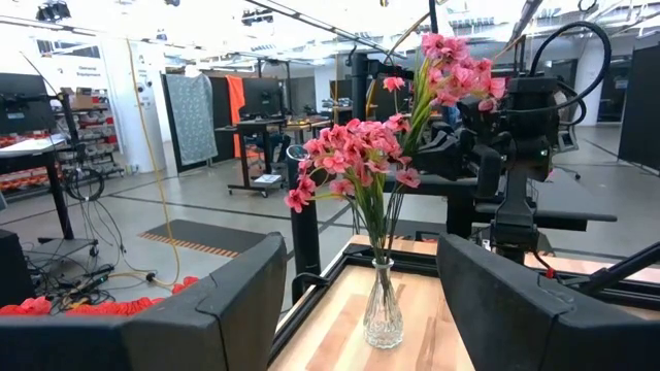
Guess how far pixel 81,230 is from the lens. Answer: Roughly 3.34 m.
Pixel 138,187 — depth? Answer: The camera is 5.10 m from pixel 138,187.
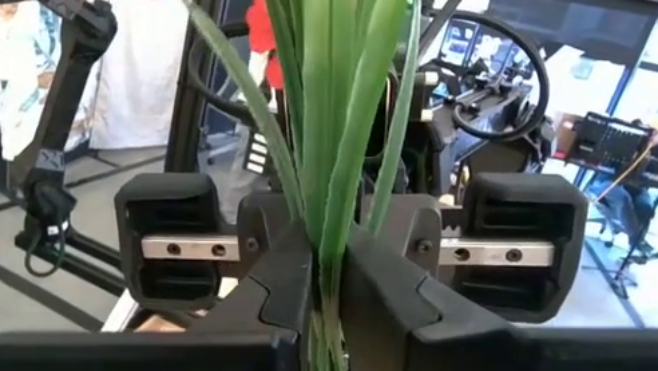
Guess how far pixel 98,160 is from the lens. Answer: Roughly 3.06 m.
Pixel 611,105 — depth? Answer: The camera is 3.87 m from pixel 611,105.
